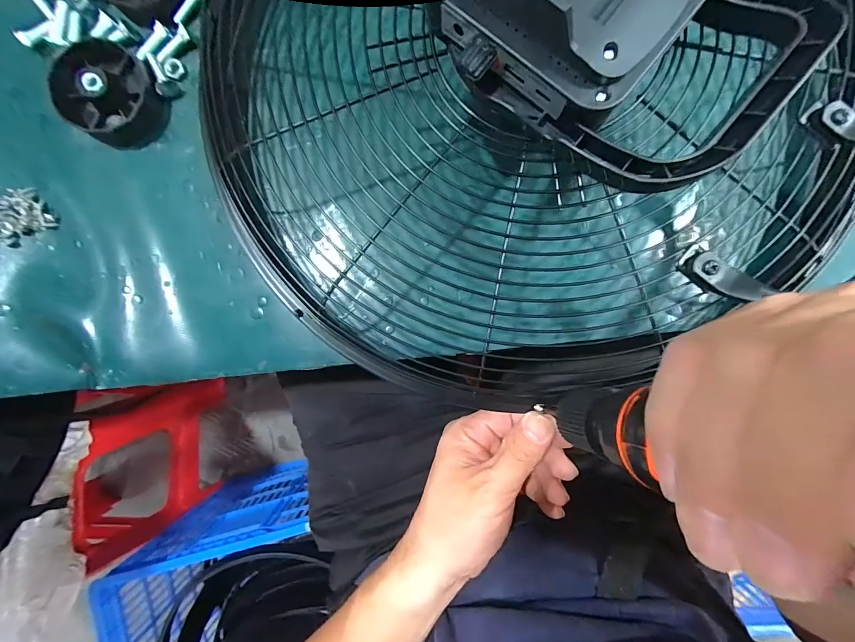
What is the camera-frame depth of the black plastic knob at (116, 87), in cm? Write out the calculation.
Edges: (52, 61), (165, 129)
True size parallel to the image plane ~ 9.9 cm
Size in the image = sqrt((165 - 52)**2 + (129 - 61)**2) = 132 px
Focal length ~ 370 px
Depth = focal length * true size / size in the image = 370 * 9.9 / 132 = 27.8 cm
